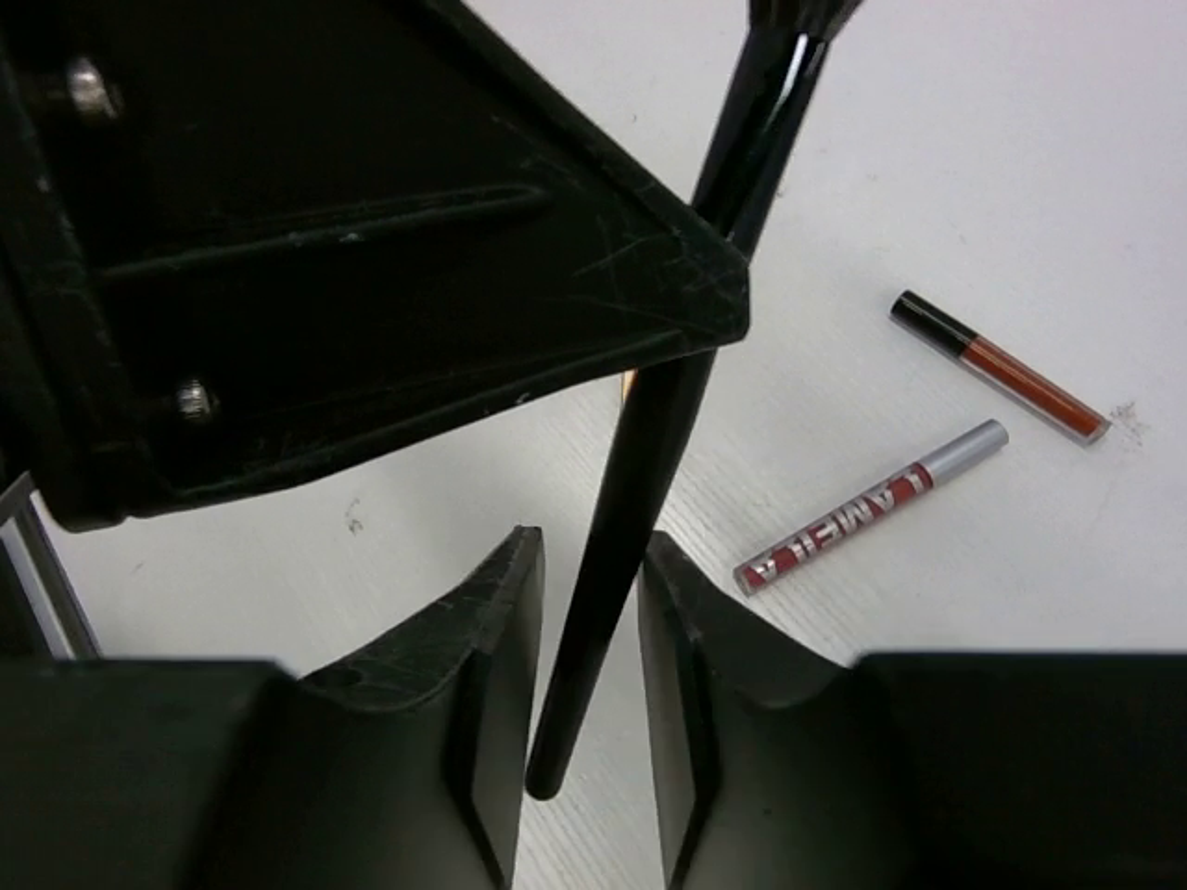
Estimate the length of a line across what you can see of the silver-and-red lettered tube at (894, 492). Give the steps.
True size ≈ 13.4 cm
Edges: (737, 583), (1003, 429)
Size in pixels = sqrt((1003 - 737)^2 + (583 - 429)^2) = 307 px
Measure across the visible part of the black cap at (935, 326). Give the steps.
True size ≈ 3.7 cm
Edges: (897, 302), (968, 347)
Size in pixels = sqrt((968 - 897)^2 + (347 - 302)^2) = 84 px
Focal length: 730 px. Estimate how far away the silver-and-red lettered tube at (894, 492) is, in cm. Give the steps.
Distance from the camera = focal length * true size / size in pixels = 730 * 13.4 / 307 = 31.9 cm
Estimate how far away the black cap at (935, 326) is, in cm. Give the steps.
Distance from the camera = focal length * true size / size in pixels = 730 * 3.7 / 84 = 32.2 cm
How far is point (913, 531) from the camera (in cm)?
31.4
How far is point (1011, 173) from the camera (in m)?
0.362
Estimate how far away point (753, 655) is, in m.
0.081
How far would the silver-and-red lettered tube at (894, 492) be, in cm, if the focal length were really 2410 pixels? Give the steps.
Distance from the camera = focal length * true size / size in pixels = 2410 * 13.4 / 307 = 105.2 cm
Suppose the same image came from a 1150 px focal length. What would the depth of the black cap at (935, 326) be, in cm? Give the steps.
Distance from the camera = focal length * true size / size in pixels = 1150 * 3.7 / 84 = 50.7 cm
